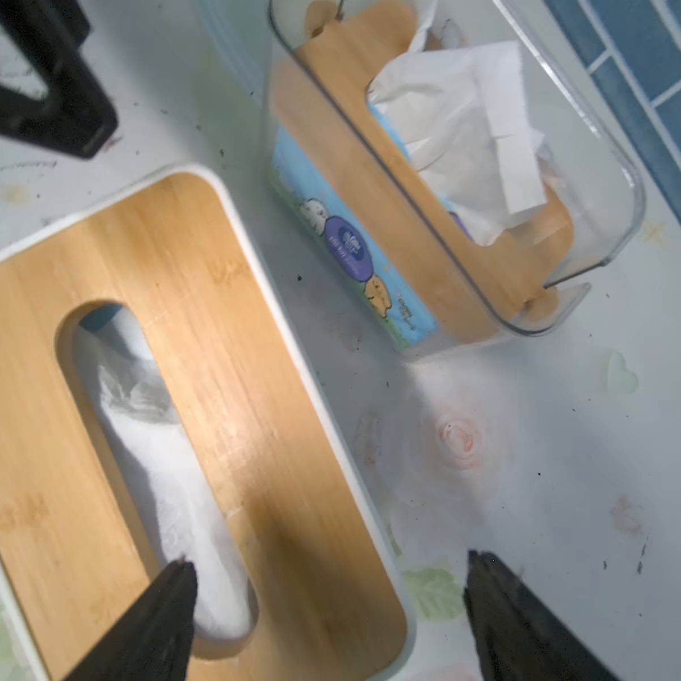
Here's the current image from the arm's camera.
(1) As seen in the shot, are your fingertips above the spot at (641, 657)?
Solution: yes
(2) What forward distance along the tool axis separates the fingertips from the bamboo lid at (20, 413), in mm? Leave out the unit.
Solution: 46
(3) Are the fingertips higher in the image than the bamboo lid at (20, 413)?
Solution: no
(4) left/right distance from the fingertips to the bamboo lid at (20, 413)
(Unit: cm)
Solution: left by 10.6
